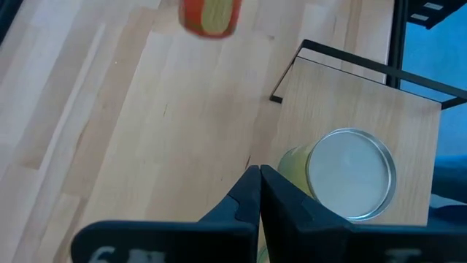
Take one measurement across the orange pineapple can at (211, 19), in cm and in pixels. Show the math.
Physical size ~ 6.4 cm
Edges: (179, 19), (237, 19)
Size in the image = 237 - 179 = 58 px
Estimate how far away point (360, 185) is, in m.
0.176
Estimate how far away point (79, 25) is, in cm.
44.1
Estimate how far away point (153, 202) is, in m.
0.388
